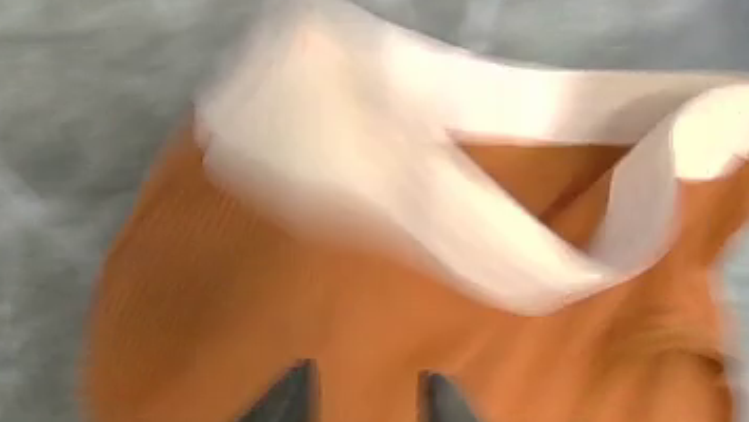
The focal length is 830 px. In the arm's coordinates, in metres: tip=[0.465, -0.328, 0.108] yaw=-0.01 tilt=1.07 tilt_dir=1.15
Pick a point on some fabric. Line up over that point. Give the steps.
Fabric: pixel (555, 277)
Where the gripper would land: (201, 367)
Gap right in the picture ≈ 0.110 m
Gap up in the picture ≈ 0.027 m
Picture right, in the arm's axes = (cos(yaw), sin(yaw)) = (cos(-0.01), sin(-0.01)) = (1.000, -0.010)
Picture up, in the arm's axes = (-sin(yaw), cos(yaw)) = (0.010, 1.000)
Move = gap right * picture right + gap up * picture up = 0.110 * (1.000, -0.010) + 0.027 * (0.010, 1.000) = (0.110, 0.026) m
Goal = tip + move = (0.465, -0.328) + (0.110, 0.026) = (0.575, -0.302) m
Distance to move = sqrt(0.110^2 + 0.026^2) = 0.113 m
Lined up to begin with (within 0.02 m)? 0.113 >= 0.02, so no
